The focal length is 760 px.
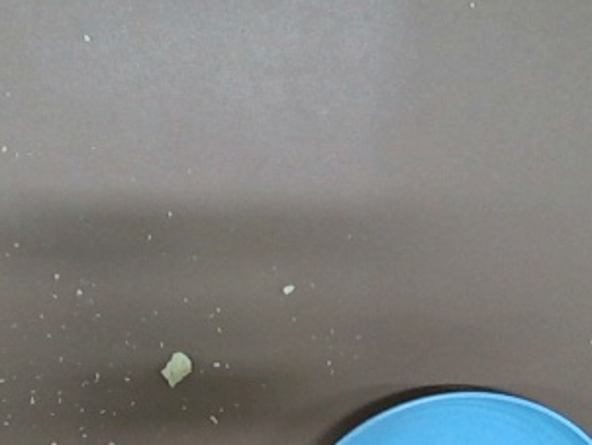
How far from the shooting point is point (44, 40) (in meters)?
0.38

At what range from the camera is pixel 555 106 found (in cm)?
41.3

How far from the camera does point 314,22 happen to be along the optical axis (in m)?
0.39

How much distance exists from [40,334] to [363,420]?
18.6 cm

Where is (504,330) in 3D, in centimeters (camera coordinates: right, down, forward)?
(11.4, 6.0, 42.7)

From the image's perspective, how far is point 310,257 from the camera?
1.344 feet

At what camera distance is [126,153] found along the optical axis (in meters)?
0.39

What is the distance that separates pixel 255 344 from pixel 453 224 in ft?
0.41

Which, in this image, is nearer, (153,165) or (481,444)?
(153,165)

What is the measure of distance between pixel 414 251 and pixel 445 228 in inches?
0.81

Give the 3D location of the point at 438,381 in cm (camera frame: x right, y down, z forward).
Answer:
(7.9, 8.9, 42.6)

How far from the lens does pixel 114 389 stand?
408 mm

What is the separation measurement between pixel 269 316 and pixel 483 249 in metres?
0.12

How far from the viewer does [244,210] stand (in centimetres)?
40.3

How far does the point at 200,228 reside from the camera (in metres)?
0.40

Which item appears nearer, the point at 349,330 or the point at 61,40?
the point at 61,40

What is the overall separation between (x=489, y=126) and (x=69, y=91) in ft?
0.71

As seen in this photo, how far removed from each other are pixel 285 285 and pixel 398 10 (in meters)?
0.15

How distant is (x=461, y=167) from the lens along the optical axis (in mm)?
412

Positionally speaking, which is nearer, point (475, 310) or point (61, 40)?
point (61, 40)

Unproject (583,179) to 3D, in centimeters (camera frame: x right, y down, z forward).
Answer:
(15.0, -2.2, 42.0)
